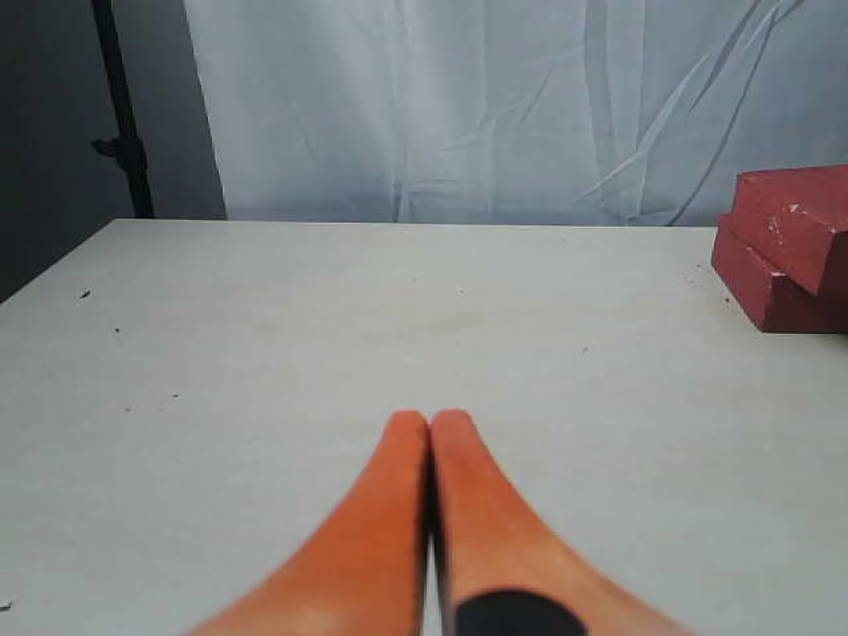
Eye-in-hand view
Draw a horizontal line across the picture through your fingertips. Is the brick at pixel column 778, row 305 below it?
No.
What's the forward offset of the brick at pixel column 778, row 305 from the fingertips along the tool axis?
Close to 34.6 centimeters.
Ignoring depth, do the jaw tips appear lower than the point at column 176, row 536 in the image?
No.
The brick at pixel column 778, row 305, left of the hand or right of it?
My answer: right.
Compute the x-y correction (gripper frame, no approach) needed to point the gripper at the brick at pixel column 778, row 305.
The gripper should go 25.9 centimeters right and 10.9 centimeters down.
